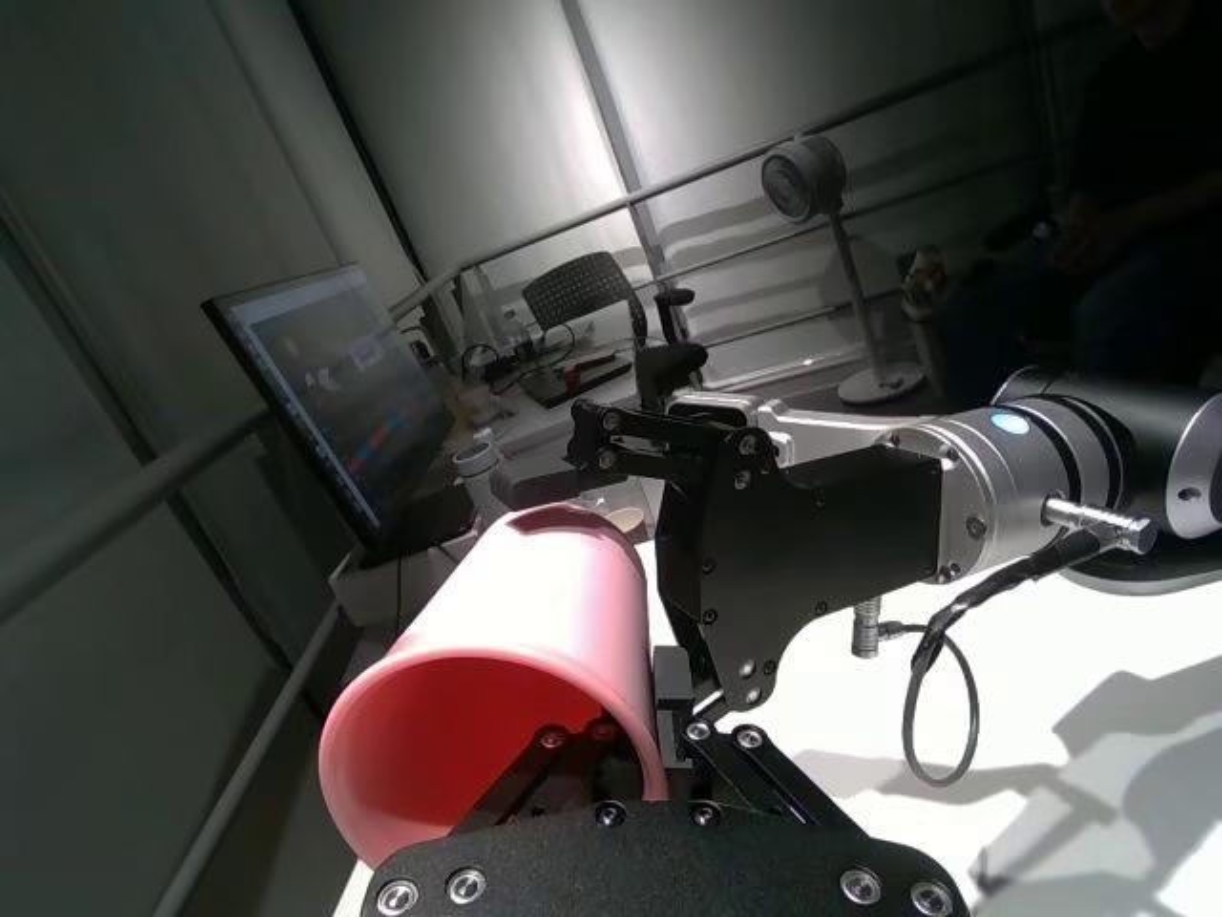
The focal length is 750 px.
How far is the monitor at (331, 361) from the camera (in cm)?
111.0
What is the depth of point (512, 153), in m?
3.121
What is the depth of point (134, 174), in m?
1.474
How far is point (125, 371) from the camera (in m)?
1.242
